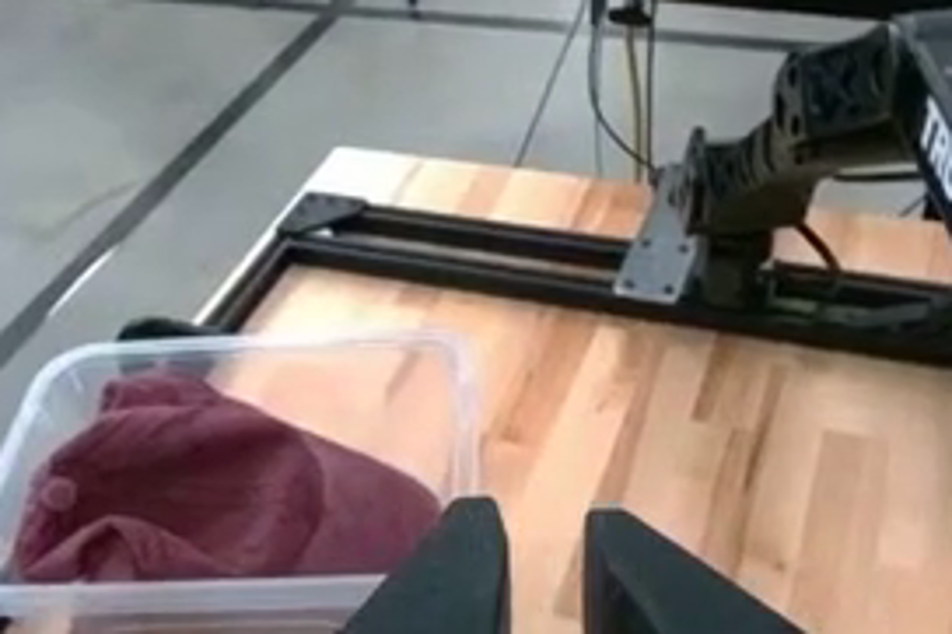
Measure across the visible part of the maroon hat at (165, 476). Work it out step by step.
Real size ≈ 19.5 cm
Opposite edges: (36, 476), (404, 476)
Apparent size = 404 − 36 = 368 px
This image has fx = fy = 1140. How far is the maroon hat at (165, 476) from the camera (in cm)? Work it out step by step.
Distance = focal length × real size ÷ apparent size = 1140 × 19.5 ÷ 368 = 60.4 cm
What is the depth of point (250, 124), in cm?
290.7
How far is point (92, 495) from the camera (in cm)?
56.9
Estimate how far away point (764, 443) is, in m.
0.76
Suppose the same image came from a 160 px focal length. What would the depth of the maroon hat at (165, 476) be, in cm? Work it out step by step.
Distance = focal length × real size ÷ apparent size = 160 × 19.5 ÷ 368 = 8.5 cm
